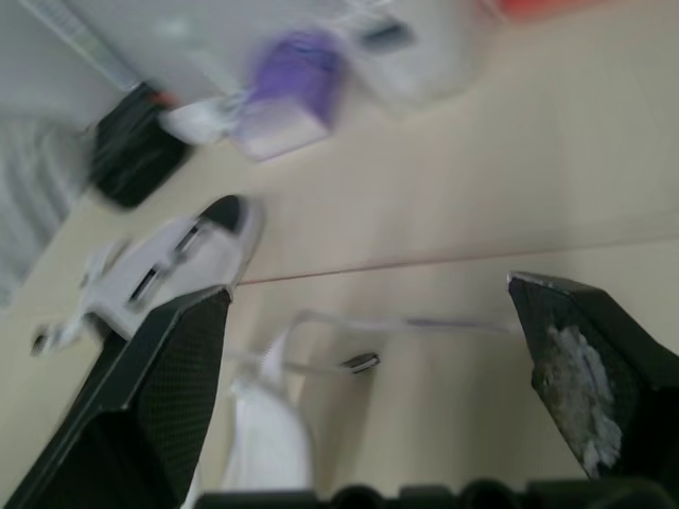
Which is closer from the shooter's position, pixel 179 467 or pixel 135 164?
pixel 179 467

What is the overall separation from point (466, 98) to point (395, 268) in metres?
0.154

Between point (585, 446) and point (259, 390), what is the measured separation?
0.122 m

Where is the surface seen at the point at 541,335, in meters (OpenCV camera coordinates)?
(0.042, 0.016, 0.087)

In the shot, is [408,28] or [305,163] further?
[305,163]

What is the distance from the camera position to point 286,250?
1.058 feet

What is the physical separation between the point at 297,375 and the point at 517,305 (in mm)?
171

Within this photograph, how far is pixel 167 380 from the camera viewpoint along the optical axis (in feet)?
0.223

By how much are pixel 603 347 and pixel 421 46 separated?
0.920ft

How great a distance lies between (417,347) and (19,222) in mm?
866

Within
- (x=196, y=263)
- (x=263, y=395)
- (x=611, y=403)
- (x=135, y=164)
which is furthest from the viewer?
(x=135, y=164)

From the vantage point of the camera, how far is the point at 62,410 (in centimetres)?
35.7

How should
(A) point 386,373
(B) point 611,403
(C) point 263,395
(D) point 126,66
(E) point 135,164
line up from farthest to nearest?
(D) point 126,66 → (E) point 135,164 → (A) point 386,373 → (C) point 263,395 → (B) point 611,403

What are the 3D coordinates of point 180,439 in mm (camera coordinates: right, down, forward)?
(-28, 31, 71)

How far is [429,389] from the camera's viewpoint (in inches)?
7.95

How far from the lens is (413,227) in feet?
0.877

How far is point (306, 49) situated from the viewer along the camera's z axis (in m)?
0.402

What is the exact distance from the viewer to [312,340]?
0.841ft

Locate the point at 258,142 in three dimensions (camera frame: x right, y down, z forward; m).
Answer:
(-0.083, -0.115, 0.413)

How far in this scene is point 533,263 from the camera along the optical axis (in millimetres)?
210

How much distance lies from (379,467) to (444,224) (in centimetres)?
14.1

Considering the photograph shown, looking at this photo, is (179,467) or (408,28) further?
(408,28)

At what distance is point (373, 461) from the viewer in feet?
0.645
